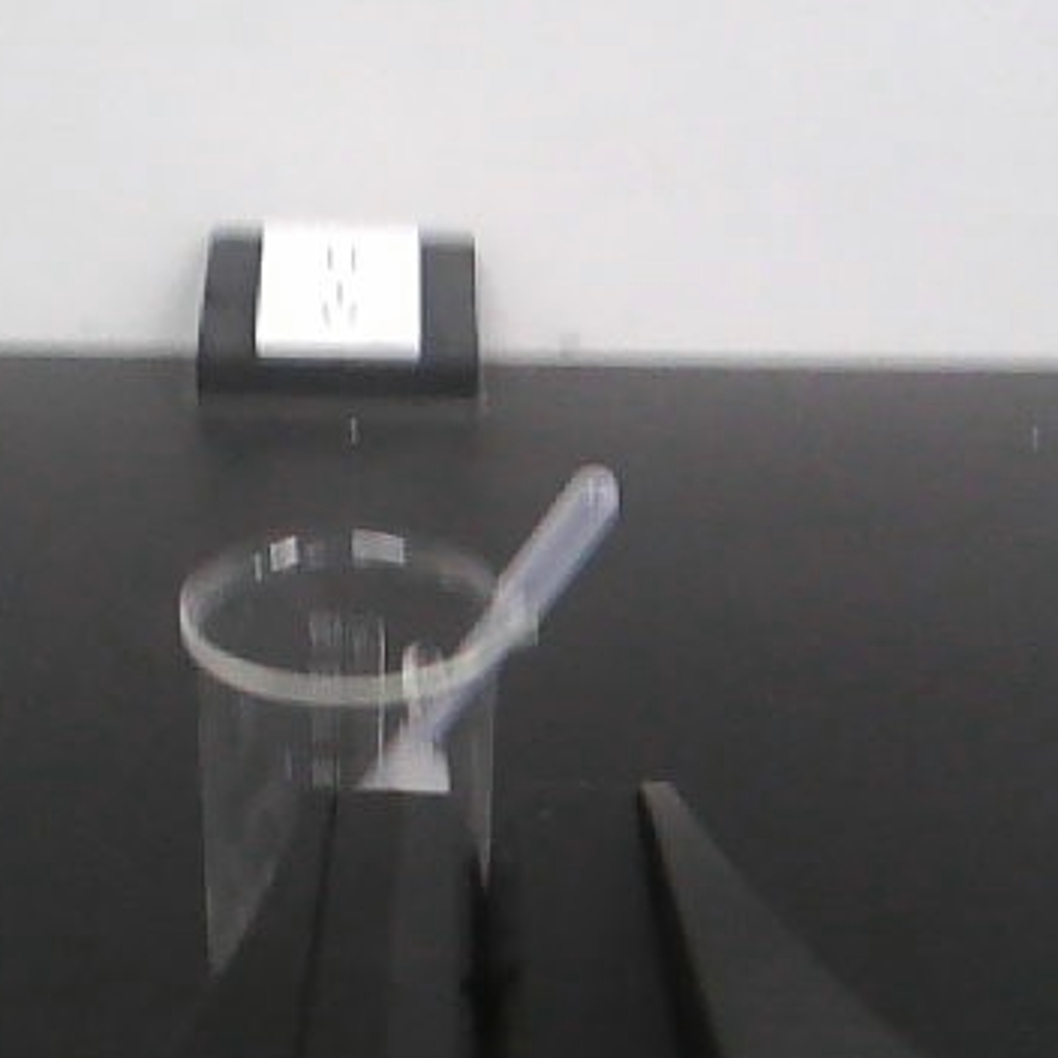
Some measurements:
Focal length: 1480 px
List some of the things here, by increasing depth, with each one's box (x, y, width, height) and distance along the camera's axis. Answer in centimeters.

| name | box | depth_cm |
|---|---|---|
| white plastic stick | [361, 466, 258, 328] | 34.9 |
| clear glass cup | [180, 529, 337, 439] | 37.1 |

